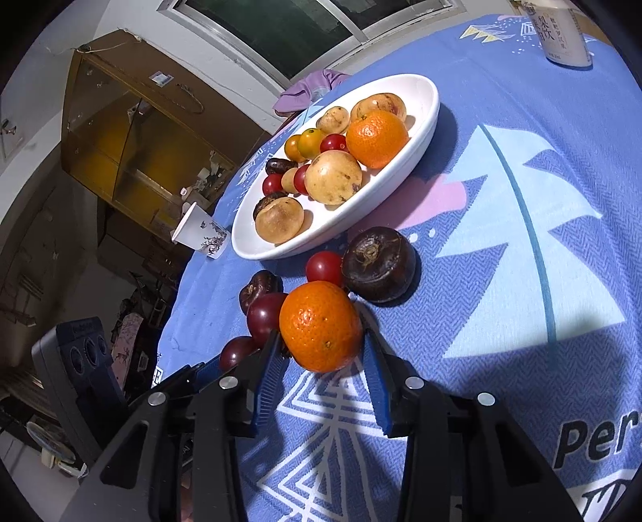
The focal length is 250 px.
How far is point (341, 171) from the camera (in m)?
0.163
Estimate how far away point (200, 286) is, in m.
0.367
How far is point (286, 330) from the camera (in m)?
0.112
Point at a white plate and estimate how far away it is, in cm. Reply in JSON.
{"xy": [420, 94], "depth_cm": 16.7}
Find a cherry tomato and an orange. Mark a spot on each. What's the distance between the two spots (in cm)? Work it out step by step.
Cherry tomato: pixel (324, 265), depth ~ 14.6 cm
Orange: pixel (319, 323), depth ~ 10.5 cm
Difference in the image plane ~ 2.6 cm
Depth difference = 14.6 - 10.5 = 4.1 cm
Straight-line distance = sqrt(difference in the image plane**2 + depth difference**2) = sqrt(2.6**2 + 4.1**2) = 4.9 cm
